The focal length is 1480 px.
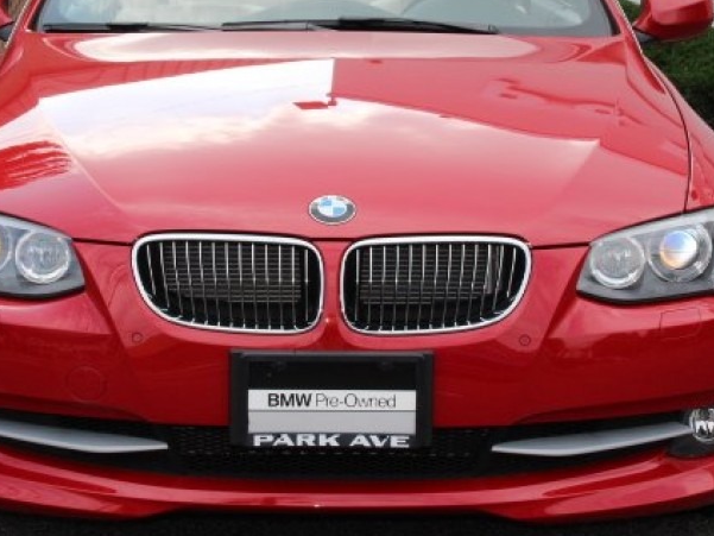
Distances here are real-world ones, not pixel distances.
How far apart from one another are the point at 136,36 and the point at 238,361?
59.2 inches

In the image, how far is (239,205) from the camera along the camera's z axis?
2.89 metres

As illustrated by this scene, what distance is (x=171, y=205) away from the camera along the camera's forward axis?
291cm

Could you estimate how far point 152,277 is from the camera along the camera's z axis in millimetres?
2860

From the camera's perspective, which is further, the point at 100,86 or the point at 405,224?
the point at 100,86

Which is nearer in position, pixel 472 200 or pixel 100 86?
pixel 472 200

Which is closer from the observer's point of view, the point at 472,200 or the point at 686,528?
the point at 472,200

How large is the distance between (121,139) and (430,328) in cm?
81

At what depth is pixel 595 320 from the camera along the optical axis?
113 inches

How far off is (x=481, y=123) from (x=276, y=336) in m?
0.76

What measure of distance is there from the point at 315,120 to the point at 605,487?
0.99 m

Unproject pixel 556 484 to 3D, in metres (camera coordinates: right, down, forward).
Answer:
(0.39, 0.42, 2.93)

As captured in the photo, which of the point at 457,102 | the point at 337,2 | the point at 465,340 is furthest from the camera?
the point at 337,2

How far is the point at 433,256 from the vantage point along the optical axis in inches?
113

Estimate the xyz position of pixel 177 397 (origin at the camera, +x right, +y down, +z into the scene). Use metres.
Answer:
(-0.34, 0.24, 2.81)

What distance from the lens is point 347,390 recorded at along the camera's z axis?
9.19 ft

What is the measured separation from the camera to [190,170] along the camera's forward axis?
3003 millimetres

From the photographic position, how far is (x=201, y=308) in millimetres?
2852

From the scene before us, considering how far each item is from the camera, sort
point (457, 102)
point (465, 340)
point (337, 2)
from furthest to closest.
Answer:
point (337, 2) > point (457, 102) > point (465, 340)

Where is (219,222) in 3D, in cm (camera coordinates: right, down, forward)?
(-27, -9, 286)

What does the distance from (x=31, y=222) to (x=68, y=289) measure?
0.17 metres

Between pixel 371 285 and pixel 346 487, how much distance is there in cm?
40

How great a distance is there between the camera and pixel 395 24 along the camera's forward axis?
412cm
